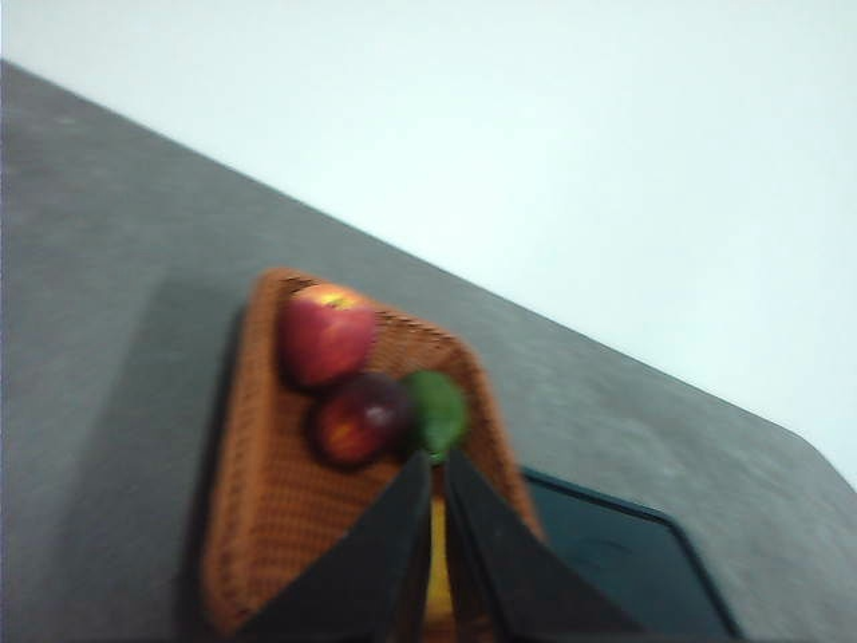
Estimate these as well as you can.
**Question:** How far do the fingertips need to slide left or right to match up with the green fruit at 438,401? [centimetres] Answer in a sentence.
**Answer:** The side offset from the fingertips to the green fruit at 438,401 works out to 0.1 centimetres left.

**Question:** What's the remaining forward stroke to the green fruit at 438,401? [centimetres] Answer in a sentence.
**Answer:** The green fruit at 438,401 lies ahead of the gripper tips, along the gripper axis, by 27.5 centimetres.

